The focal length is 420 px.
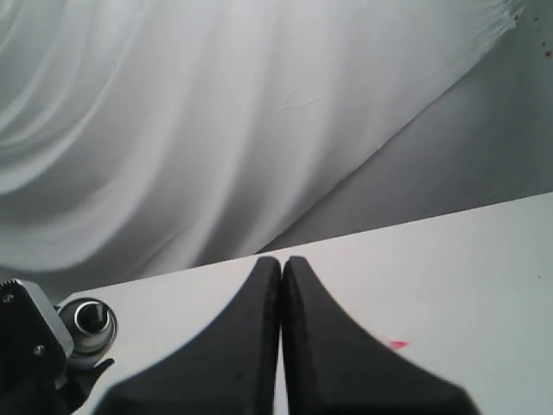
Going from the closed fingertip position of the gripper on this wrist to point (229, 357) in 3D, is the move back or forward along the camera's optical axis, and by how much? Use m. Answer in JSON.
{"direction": "back", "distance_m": 0.054}

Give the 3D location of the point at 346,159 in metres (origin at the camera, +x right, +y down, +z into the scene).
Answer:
(0.162, -0.069, 0.969)

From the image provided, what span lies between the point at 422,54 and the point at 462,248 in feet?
1.38

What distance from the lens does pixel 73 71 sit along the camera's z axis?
1115mm

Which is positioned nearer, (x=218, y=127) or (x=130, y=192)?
(x=218, y=127)

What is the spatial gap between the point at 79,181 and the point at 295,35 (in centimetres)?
79.0

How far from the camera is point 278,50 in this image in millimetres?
914

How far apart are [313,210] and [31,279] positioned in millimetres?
1069

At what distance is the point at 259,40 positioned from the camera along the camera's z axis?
91.6 centimetres

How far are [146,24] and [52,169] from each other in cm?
55.5

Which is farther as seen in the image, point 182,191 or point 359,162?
point 182,191

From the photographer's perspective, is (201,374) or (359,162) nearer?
(201,374)

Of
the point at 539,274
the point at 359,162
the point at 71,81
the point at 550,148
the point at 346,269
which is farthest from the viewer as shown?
the point at 71,81

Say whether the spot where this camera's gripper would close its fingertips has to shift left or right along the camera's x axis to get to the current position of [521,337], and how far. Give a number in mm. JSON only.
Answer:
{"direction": "right", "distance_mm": 222}

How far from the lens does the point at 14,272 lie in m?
1.51

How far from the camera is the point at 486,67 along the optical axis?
0.80m

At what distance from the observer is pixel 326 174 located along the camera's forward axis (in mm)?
998

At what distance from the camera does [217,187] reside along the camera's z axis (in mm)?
1110

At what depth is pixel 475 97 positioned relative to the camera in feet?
2.70

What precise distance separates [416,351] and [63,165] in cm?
113.9

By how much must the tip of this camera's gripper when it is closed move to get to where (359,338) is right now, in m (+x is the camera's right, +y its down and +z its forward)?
(0.013, -0.008, -0.045)

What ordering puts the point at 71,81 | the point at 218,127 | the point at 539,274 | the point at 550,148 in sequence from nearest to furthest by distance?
the point at 539,274 < the point at 550,148 < the point at 218,127 < the point at 71,81

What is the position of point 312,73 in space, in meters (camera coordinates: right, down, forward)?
(0.078, -0.249, 0.909)

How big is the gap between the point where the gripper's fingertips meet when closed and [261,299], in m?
0.03

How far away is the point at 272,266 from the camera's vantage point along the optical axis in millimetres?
108

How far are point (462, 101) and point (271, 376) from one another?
34.51 inches

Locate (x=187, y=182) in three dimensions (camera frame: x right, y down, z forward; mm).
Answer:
(-234, -19, 1135)
